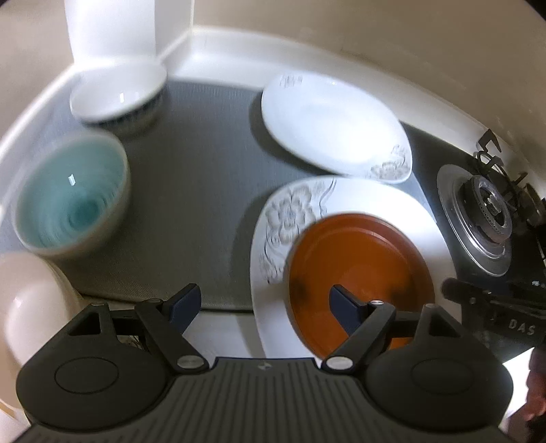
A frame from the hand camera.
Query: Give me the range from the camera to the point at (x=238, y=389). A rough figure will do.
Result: 5 centimetres
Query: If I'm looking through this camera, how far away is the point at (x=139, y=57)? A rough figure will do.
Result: 24 centimetres
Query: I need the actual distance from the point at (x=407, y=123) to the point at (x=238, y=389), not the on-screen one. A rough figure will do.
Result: 45 centimetres
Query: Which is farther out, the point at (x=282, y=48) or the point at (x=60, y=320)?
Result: the point at (x=282, y=48)
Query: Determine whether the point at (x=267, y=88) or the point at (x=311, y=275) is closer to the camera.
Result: the point at (x=311, y=275)
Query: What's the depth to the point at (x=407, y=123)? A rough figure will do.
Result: 35 centimetres
